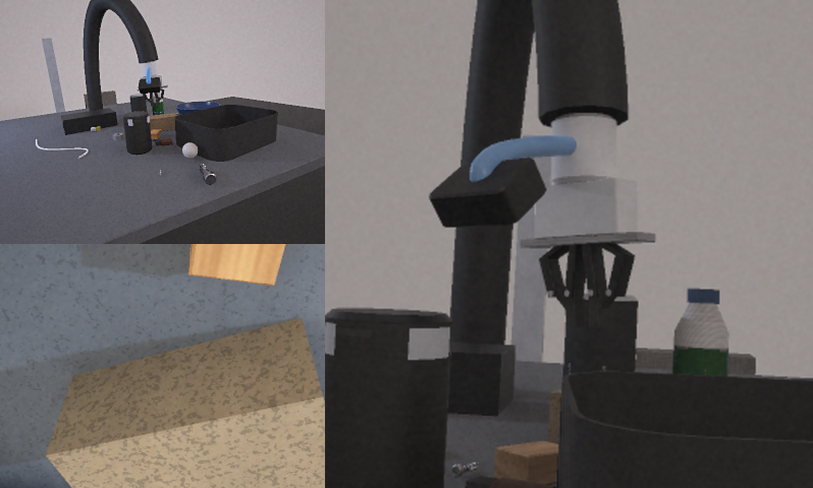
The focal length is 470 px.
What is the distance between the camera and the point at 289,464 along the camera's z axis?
189 millimetres

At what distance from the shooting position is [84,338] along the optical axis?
8.66 inches

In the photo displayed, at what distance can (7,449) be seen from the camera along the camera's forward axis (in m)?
0.278

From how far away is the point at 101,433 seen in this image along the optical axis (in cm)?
19.5

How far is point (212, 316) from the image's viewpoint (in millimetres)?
206

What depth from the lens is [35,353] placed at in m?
0.228
